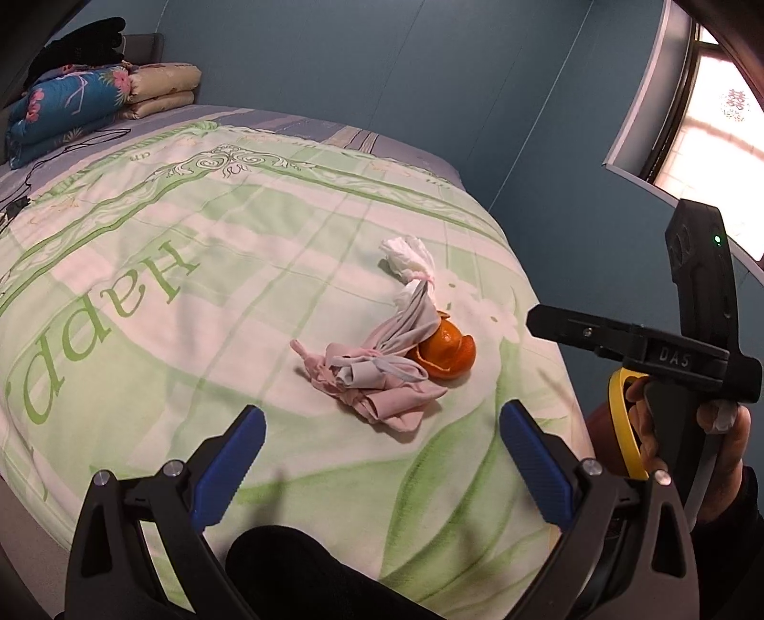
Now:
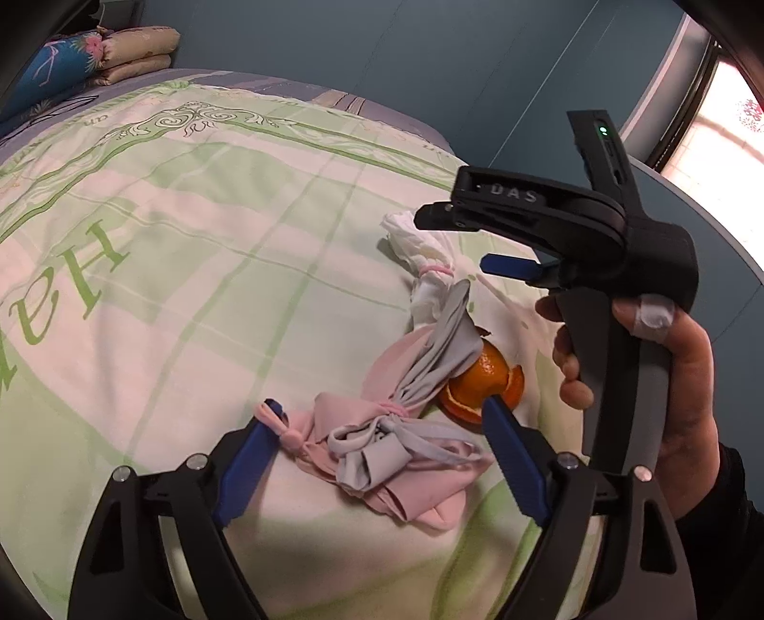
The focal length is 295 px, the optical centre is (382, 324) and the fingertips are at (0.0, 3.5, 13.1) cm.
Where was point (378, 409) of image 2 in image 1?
[365, 353]
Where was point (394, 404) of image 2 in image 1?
[376, 352]
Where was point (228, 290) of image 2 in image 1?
[272, 289]
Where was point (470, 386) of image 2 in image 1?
[434, 348]
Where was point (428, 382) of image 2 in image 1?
[399, 339]
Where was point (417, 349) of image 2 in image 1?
[393, 322]
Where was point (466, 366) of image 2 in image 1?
[429, 333]
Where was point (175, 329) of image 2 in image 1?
[239, 309]
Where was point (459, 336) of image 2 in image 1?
[424, 315]
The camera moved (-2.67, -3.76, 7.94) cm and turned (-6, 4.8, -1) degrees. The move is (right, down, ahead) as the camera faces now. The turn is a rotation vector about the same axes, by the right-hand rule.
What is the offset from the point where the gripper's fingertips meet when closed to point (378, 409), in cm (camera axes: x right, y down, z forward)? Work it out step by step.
Same point in image 1: (365, 353)
Lens distortion: small
Without the rotation = (365, 353) rotated by (6, -4.8, 1) degrees = (340, 322)
Shift in y = 322 − 409 = -87 px
Pixels from centre = 322 − 324 = -2 px
Depth = (focal length × move down − pixels from centre × move ahead) ÷ shift = (295 × (-3.76) − (-2) × 7.94) ÷ (-87) = (-1109.2 − (-15.88)) ÷ (-87) = -1093.32 ÷ (-87) = 12.6 cm
Right of the camera = (x − centre x) × depth ÷ focal length = (378 − 382) × 12.6 ÷ 295 = -0.2 cm
Down from the camera = (y − centre y) × depth ÷ focal length = (409 − 324) × 12.6 ÷ 295 = 3.6 cm
Offset = (right, down, depth) − fingertips = (-0.2, 3.6, 12.6) − (0.0, 3.5, 13.1) = (-0.2, 0.1, -0.5) cm
Between the fingers? yes
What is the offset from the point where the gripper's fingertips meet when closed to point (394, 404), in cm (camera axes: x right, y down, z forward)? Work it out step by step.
Same point in image 1: (376, 352)
Lens distortion: small
Without the rotation = (376, 352) rotated by (6, -4.8, 1) degrees = (351, 321)
Shift in y = 321 − 404 = -83 px
Pixels from centre = 321 − 324 = -3 px
Depth = (focal length × move down − pixels from centre × move ahead) ÷ shift = (295 × (-3.76) − (-3) × 7.94) ÷ (-83) = (-1109.2 − (-23.82)) ÷ (-83) = -1085.38 ÷ (-83) = 13.1 cm
Right of the camera ≈ 0.5 cm
Down from the camera ≈ 3.7 cm
Offset = (right, down, depth) − fingertips = (0.5, 3.7, 13.1) − (0.0, 3.5, 13.1) = (0.5, 0.2, 0.0) cm
Between the fingers? yes
